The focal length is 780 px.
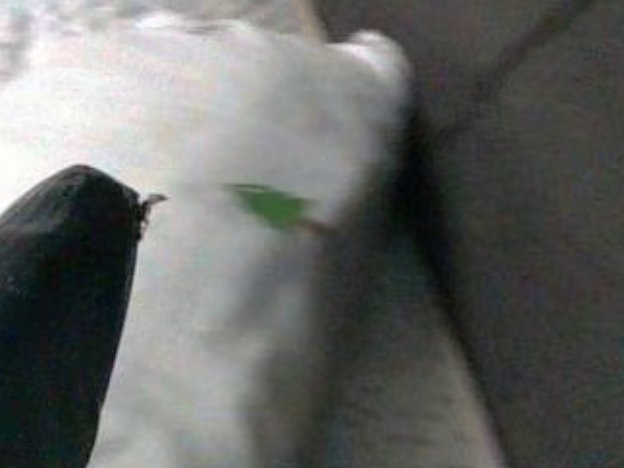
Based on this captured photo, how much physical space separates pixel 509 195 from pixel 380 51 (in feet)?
0.707

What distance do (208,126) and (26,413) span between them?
393 mm

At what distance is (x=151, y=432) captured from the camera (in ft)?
1.079

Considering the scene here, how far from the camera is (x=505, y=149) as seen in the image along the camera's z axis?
1.354 feet

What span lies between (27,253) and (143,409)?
272 millimetres

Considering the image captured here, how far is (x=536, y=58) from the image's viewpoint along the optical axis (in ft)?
1.186

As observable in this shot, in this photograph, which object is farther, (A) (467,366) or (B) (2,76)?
(B) (2,76)

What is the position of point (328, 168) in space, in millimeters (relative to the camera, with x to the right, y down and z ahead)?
(10, -39, 461)

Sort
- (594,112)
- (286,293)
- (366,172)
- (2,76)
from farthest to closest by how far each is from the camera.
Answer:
(2,76) > (366,172) > (286,293) > (594,112)

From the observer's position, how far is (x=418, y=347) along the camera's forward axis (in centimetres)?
53.1

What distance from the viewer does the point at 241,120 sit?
1.512ft

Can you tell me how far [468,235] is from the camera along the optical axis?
1.596ft

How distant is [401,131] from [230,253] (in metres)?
0.208

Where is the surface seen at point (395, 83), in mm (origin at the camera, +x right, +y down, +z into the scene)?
(61, -109, 561)

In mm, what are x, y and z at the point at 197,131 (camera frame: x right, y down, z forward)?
(-65, -58, 447)

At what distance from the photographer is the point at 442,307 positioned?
552 millimetres

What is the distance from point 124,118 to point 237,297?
147mm

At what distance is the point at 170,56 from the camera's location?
53.6cm

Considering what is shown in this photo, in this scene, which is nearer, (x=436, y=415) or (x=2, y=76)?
(x=436, y=415)

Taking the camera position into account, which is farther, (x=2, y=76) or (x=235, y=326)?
(x=2, y=76)

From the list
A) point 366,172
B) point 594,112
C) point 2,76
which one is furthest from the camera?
point 2,76

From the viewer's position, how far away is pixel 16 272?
72 millimetres

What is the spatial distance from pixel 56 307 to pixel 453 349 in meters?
0.476
